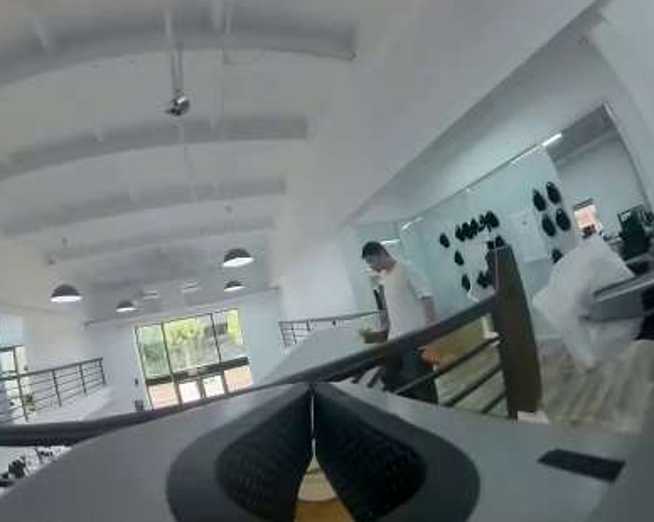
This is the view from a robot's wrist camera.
Determine whether the spot at pixel (241, 79) is positioned at a distance of less than 400 cm from the camera.
1) No
2) Yes
2
What's the distance to the spot at pixel (152, 83) from the camera position?
1) 192 cm
2) 353 cm
1
Let me know the depth of the spot at pixel (137, 371).
1) 825 cm
2) 574 cm
2
